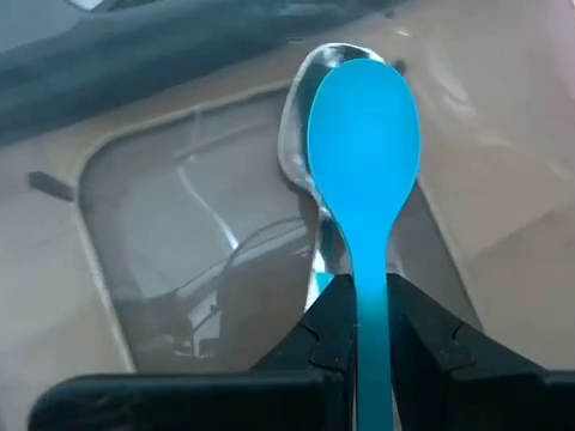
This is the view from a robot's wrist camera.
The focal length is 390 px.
[request] What's the depth of the surface at 516,319 in this frame? I need it in millimeters.
[reply] 144 millimetres
[request] Estimate how far from the lens the surface at 173,211 is. I need it in millimeters.
[reply] 143 millimetres
[request] Work out how far the surface at 176,67 is from the surface at 173,211. I need it in millimeters.
[reply] 52 millimetres
[request] In this picture, how far from the camera is the surface at 176,67? I need it in millimeters.
[reply] 145 millimetres
[request] Roughly how far is the surface at 462,162 from the surface at 377,115 in the actual scene? I need it in millimeters.
[reply] 65 millimetres
[request] Please compute the straight-line distance between the surface at 210,182 and the surface at 516,319. I need it in millimeters.
[reply] 130 millimetres
[request] Depth of the surface at 210,182 from the viewer? I need it in millimeters.
[reply] 146 millimetres
